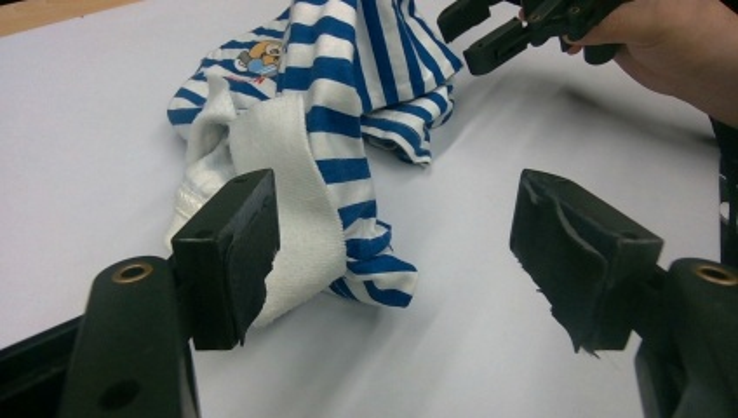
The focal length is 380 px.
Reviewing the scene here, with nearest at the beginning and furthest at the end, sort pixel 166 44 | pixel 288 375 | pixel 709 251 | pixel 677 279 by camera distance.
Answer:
pixel 677 279 < pixel 288 375 < pixel 709 251 < pixel 166 44

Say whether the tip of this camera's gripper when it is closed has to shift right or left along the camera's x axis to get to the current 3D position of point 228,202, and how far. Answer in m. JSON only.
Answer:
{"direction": "left", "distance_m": 0.041}

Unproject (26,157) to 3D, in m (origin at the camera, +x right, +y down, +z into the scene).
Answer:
(-0.196, -0.030, 0.214)

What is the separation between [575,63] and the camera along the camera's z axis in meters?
0.387

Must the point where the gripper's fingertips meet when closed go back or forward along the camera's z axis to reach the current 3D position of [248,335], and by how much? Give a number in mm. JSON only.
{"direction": "forward", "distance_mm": 56}

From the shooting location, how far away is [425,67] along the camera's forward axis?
252mm

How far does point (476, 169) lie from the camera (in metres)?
0.262

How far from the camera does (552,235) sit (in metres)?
0.086

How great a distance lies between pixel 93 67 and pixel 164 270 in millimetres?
289

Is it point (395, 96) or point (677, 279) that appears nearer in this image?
point (677, 279)

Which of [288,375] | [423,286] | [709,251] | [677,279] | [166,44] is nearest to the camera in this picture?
[677,279]

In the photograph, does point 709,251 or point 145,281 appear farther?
point 709,251

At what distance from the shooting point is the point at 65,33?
298mm

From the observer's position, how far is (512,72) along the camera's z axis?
354 mm

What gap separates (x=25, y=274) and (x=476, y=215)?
234 millimetres

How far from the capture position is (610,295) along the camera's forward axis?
0.072 meters

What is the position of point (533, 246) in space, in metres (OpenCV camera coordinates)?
(0.041, 0.009, 0.093)

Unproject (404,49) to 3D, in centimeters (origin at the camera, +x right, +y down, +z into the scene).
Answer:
(2.2, -9.9, 23.5)

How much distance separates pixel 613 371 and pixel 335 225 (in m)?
0.160

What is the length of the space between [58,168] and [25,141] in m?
0.033

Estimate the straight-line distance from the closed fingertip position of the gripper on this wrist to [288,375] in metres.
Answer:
0.094

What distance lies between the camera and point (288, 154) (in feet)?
0.418

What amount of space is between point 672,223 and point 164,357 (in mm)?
317

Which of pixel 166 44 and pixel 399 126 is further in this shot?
pixel 166 44

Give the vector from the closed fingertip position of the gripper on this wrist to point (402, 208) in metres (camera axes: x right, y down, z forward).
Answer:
(0.011, -0.003, 0.118)

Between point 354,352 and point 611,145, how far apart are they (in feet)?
0.898

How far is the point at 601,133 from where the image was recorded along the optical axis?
1.036 ft
